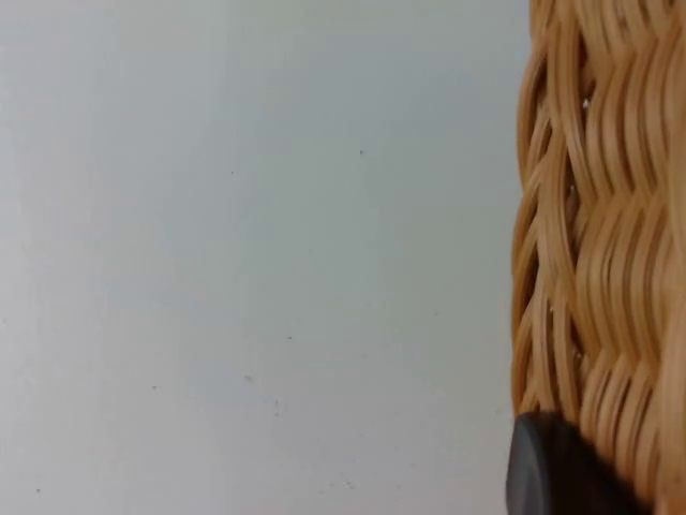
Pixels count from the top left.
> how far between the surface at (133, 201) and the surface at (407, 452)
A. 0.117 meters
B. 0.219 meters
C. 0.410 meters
A. 0.117 meters
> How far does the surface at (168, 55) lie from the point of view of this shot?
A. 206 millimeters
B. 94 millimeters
A. 206 millimeters
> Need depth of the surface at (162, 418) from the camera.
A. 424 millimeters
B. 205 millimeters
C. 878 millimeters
B. 205 millimeters
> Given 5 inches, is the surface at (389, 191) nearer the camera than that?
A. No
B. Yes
A. No
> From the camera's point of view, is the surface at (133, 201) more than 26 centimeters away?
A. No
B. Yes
A. No
